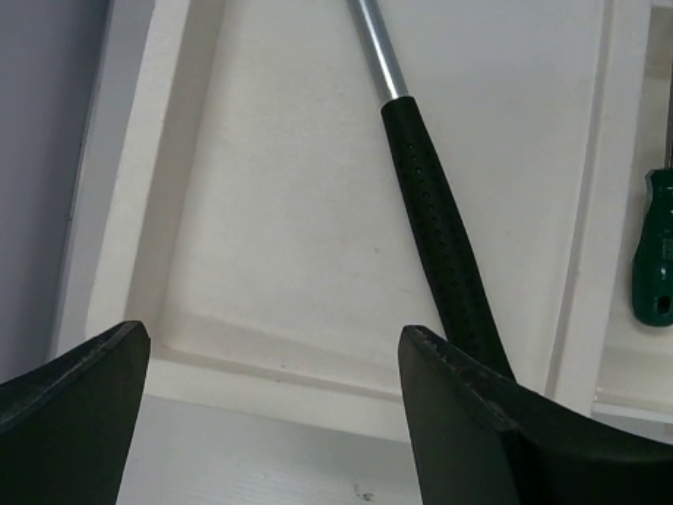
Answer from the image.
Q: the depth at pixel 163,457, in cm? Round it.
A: Approx. 47 cm
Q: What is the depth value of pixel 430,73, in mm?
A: Approx. 249 mm
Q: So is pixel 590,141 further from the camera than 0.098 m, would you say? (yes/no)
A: Yes
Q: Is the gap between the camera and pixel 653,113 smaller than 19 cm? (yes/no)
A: No
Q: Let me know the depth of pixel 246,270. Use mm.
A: Approx. 243 mm
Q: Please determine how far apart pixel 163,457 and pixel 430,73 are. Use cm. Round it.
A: Approx. 38 cm
